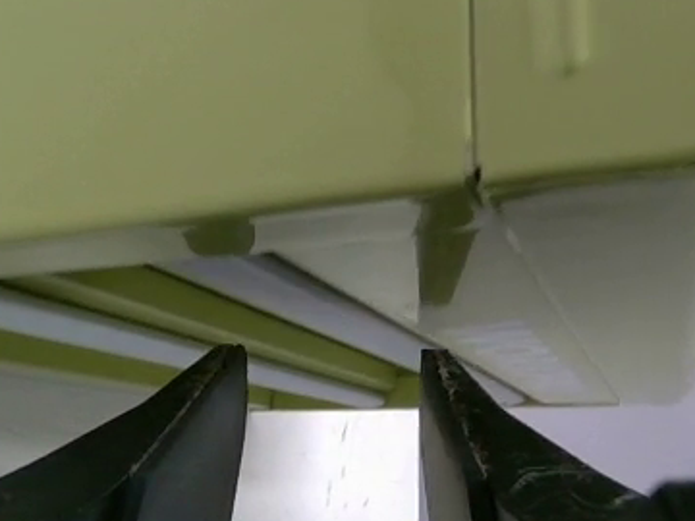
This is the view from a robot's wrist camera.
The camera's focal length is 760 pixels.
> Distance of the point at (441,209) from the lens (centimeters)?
7.9 centimeters, roughly.
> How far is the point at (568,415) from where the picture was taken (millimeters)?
I'd estimate 649 millimeters.
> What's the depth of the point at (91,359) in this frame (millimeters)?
Looks like 248 millimeters.
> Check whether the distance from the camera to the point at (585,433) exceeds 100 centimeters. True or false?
False.
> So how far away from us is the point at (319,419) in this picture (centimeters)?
45.6 centimeters.
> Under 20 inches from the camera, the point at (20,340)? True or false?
True.
